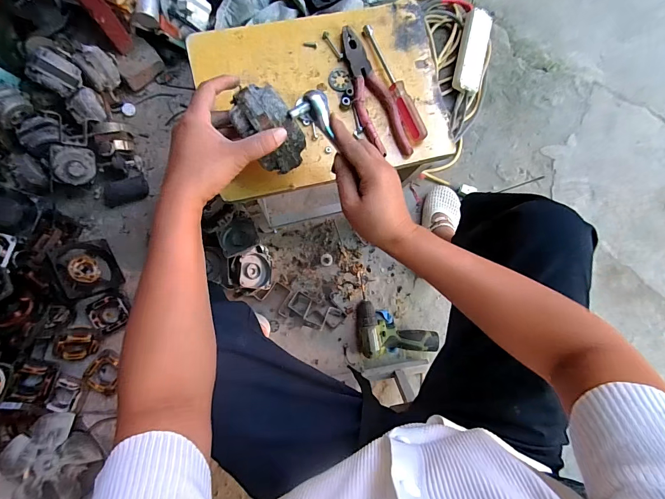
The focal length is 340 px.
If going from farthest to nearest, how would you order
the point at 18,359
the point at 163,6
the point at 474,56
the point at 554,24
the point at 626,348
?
the point at 554,24
the point at 474,56
the point at 163,6
the point at 18,359
the point at 626,348

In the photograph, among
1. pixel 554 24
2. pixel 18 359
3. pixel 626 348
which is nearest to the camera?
pixel 626 348

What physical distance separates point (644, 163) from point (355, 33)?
40.62 inches

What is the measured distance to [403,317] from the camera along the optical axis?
89.7cm

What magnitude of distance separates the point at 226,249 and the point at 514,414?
601mm

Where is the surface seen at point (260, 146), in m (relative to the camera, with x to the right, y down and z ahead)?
(-0.074, -0.106, 0.351)

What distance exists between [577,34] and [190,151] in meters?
1.324

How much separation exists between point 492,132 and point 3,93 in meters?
1.177

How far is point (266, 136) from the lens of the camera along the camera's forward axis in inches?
13.80

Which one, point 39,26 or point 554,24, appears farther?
point 554,24

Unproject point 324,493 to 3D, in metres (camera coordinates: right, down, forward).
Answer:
(-0.006, 0.190, 0.266)

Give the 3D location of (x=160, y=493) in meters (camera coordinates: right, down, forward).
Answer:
(-0.112, 0.160, 0.225)

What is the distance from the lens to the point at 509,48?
102.8 cm

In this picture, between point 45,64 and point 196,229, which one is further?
point 45,64

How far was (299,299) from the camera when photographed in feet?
2.858

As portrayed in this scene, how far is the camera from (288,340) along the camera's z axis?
0.864m

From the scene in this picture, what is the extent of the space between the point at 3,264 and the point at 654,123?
1.732 meters

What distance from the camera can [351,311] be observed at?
882mm

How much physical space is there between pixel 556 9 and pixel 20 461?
1.836m

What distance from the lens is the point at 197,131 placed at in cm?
34.1

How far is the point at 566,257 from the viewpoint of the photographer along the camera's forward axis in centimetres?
41.8

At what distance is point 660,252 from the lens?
3.224 ft

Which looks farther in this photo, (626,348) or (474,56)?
(474,56)
